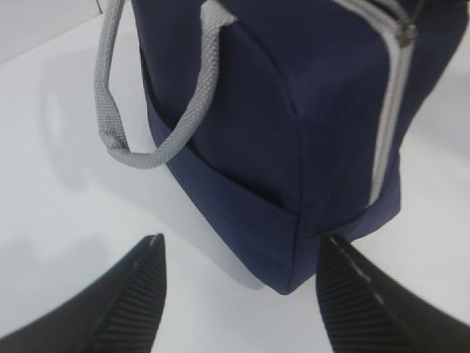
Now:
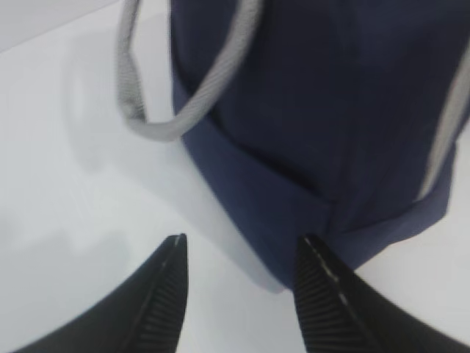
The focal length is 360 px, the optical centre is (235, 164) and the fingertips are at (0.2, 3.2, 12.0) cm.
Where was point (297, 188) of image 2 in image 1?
[267, 206]
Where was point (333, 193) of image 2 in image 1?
[296, 210]
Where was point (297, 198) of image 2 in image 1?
[268, 214]
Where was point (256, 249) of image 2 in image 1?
[236, 253]
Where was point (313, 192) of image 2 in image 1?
[280, 206]
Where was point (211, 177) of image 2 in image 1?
[191, 192]
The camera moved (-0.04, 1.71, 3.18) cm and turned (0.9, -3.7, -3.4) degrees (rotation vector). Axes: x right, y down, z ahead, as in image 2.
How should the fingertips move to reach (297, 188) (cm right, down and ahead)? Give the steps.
Match in image 1: (267, 206)
Lens distortion: small
Corrected for the turn = (267, 206) rotated by (-0.9, 3.7, 3.4) degrees = (288, 215)
Shift in y = 215 - 188 = 27 px
Pixels from centre = 215 - 164 = 51 px
Depth = (focal length * move down - pixels from centre * move ahead) / shift = (360 * 1.71 - 51 * 3.18) / 27 = (615.6 - 162.18) / 27 = 453.42 / 27 = 16.8 cm
Right of the camera = (x - centre x) * depth / focal length = (297 - 235) * 16.8 / 360 = 2.9 cm
Down from the camera = (y - centre y) * depth / focal length = (188 - 164) * 16.8 / 360 = 1.1 cm
Offset = (right, down, depth) - fingertips = (2.9, 1.1, 16.8) - (0.2, 3.2, 12.0) = (2.7, -2.1, 4.8) cm
Would closing now pinch that exact spot? no
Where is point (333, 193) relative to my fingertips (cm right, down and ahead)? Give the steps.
Match in image 1: (296, 210)
Lens distortion: small
Corrected for the turn = (296, 210) rotated by (-0.9, 3.7, 3.4) degrees = (317, 221)
Shift in y = 221 - 193 = 28 px
Pixels from centre = 221 - 164 = 57 px
Depth = (focal length * move down - pixels from centre * move ahead) / shift = (360 * 1.71 - 57 * 3.18) / 28 = (615.6 - 181.26) / 28 = 434.34 / 28 = 15.5 cm
Right of the camera = (x - centre x) * depth / focal length = (333 - 235) * 15.5 / 360 = 4.2 cm
Down from the camera = (y - centre y) * depth / focal length = (193 - 164) * 15.5 / 360 = 1.2 cm
Offset = (right, down, depth) - fingertips = (4.2, 1.2, 15.5) - (0.2, 3.2, 12.0) = (4.0, -2.0, 3.5) cm
Would closing now pinch that exact spot? no
